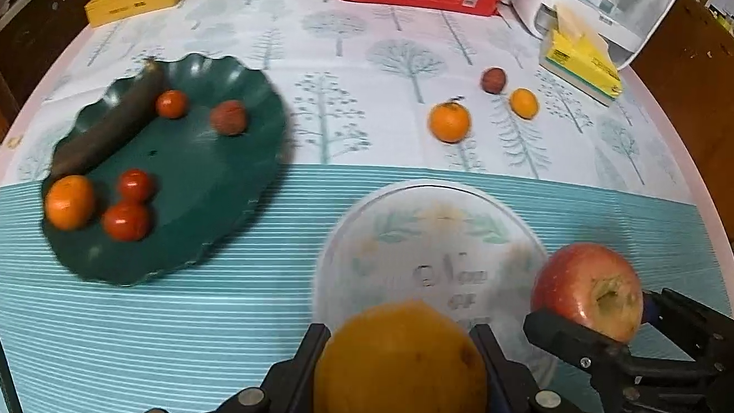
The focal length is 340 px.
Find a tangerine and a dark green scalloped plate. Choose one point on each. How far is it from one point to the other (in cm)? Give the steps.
Tangerine: pixel (450, 123), depth ≈ 28.9 cm
Dark green scalloped plate: pixel (214, 204), depth ≈ 22.3 cm
Difference across the image ≈ 19.7 cm
Depth difference = 28.9 − 22.3 = 6.6 cm
Straight-line distance = √(difference across the image² + depth difference²) = √(19.7² + 6.6²) = 20.8 cm
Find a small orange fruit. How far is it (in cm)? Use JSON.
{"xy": [524, 102], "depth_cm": 33.9}
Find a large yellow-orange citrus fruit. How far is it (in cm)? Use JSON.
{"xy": [401, 387], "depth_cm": 7.9}
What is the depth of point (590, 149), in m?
0.371
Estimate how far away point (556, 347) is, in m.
0.141
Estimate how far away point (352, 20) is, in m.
0.382
